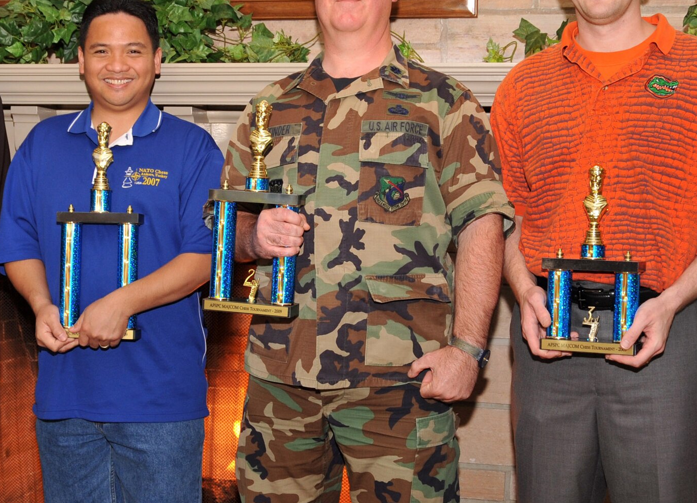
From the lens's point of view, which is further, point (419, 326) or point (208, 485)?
point (208, 485)

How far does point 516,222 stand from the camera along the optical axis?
210cm

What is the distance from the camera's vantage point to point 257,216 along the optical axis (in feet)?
6.86

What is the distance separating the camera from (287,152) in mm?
2019

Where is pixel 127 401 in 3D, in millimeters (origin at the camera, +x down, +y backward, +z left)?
(344, -2010, 506)

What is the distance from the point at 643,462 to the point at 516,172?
68 centimetres

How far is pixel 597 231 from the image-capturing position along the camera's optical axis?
1.84 meters

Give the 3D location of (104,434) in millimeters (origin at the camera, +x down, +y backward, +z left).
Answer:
(431, -2061, 576)

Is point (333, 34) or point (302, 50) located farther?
point (302, 50)

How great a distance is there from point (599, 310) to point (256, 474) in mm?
818

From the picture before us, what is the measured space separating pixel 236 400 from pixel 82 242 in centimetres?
88

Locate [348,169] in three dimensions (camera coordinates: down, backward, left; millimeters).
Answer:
(-181, -1974, 0)

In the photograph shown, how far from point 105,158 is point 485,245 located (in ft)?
2.86

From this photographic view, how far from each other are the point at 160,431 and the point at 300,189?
0.65 m

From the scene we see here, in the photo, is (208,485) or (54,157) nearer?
(54,157)

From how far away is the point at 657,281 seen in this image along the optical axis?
75.0 inches

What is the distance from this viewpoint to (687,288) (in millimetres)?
1845

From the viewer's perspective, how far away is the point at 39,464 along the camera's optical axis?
2791 mm

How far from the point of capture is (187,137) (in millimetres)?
2130

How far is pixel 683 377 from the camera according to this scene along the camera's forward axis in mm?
1893

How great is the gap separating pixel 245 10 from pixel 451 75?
2.40 ft
